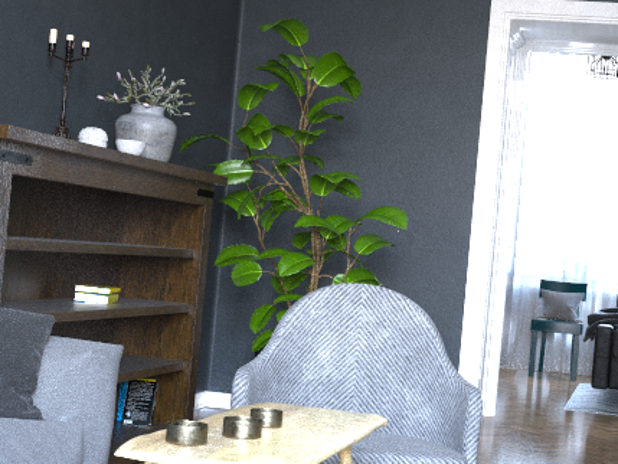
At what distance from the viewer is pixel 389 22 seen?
22.2 ft

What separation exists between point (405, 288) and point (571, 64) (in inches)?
194

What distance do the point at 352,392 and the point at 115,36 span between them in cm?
249

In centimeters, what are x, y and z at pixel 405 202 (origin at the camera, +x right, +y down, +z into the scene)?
(51, -15, 670)

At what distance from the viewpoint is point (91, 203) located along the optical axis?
5271 millimetres

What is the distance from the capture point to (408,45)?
672cm

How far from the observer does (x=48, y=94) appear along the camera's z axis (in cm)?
493

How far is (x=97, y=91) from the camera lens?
210 inches

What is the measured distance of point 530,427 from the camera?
7.09m

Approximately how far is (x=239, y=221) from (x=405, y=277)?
3.14 feet

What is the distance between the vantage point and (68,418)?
336 cm

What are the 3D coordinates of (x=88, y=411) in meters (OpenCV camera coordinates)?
(-0.57, 0.47, 3.39)

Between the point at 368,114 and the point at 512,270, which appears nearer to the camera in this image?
the point at 368,114

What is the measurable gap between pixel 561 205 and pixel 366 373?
25.2 feet

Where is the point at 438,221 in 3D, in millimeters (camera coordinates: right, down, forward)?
(679, -56, 6649)

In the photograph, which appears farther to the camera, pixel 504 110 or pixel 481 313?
pixel 504 110

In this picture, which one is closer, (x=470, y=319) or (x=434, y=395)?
(x=434, y=395)

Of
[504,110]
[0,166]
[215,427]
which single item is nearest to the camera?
[215,427]

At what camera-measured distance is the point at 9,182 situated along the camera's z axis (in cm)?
382

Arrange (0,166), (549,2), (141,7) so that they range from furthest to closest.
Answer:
(549,2), (141,7), (0,166)

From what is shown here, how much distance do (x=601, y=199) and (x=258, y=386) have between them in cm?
794

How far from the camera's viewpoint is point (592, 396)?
904cm

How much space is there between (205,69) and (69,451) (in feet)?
11.9
